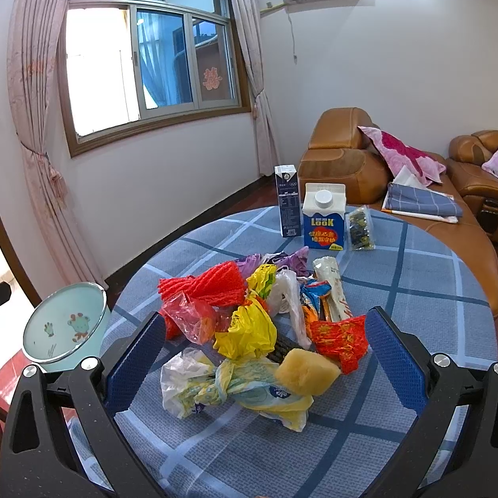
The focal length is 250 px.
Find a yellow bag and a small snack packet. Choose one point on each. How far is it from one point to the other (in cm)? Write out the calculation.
Yellow bag: pixel (246, 331), depth ≈ 19.1 cm
Small snack packet: pixel (361, 228), depth ≈ 43.8 cm
Gap across the image ≈ 22.4 cm
Depth gap = 43.8 − 19.1 = 24.7 cm
Distance = √(gap across the image² + depth gap²) = √(22.4² + 24.7²) = 33.3 cm
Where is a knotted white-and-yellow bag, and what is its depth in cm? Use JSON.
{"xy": [226, 391], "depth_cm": 17.5}
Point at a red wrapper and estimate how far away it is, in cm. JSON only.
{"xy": [339, 337], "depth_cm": 21.5}
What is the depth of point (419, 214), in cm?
92.7
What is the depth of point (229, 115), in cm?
205.0
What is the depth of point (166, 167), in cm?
157.7
